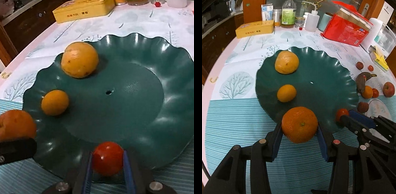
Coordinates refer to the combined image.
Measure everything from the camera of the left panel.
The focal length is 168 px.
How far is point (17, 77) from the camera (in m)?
0.322
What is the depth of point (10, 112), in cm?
13.5
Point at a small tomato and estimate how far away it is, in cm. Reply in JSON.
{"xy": [108, 158], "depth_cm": 12.1}
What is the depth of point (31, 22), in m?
1.167
